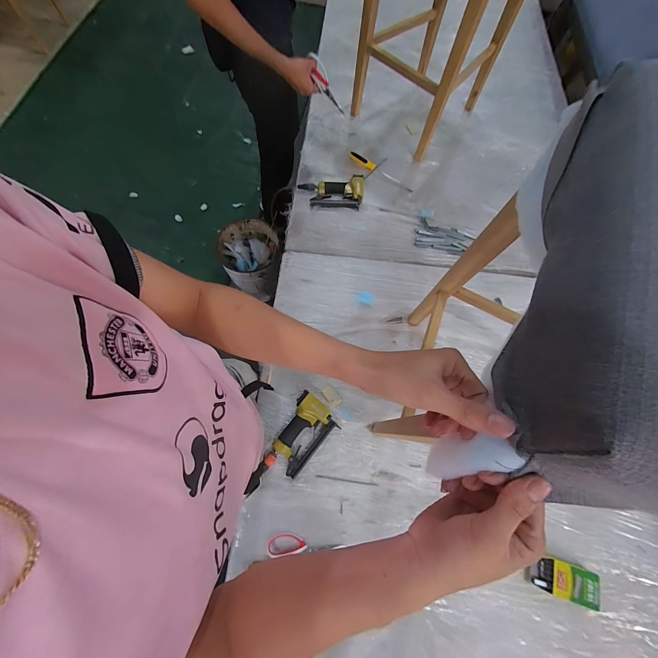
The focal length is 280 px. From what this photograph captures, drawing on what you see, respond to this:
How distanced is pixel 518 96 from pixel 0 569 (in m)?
2.014

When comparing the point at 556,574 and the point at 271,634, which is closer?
the point at 271,634

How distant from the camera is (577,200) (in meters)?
0.249

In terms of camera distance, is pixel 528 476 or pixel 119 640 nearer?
pixel 119 640

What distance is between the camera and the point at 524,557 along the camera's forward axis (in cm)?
21.5

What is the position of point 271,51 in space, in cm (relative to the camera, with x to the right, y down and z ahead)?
(-16.1, -77.4, 78.7)

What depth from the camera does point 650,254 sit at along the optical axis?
0.592 feet

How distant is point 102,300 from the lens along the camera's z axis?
20.6cm

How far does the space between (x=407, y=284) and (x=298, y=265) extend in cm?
36.8

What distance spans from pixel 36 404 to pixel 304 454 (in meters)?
0.671

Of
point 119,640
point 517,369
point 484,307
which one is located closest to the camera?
point 119,640

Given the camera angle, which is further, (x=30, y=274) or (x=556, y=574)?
(x=556, y=574)

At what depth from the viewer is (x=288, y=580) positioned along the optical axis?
29.1 centimetres

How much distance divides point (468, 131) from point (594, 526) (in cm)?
144.7

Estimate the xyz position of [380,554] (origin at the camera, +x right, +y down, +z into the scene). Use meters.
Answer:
(0.050, 0.216, 0.270)

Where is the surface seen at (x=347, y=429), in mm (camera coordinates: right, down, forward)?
(52, 281, 784)

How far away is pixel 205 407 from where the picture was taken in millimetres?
307

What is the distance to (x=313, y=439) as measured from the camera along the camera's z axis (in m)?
0.770

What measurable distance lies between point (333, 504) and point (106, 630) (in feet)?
2.160

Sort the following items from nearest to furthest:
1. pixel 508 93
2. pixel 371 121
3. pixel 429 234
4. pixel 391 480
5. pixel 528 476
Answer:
pixel 528 476 → pixel 391 480 → pixel 429 234 → pixel 371 121 → pixel 508 93

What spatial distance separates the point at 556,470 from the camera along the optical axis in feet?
0.668

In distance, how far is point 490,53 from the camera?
1063mm

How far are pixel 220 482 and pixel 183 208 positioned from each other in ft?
6.022
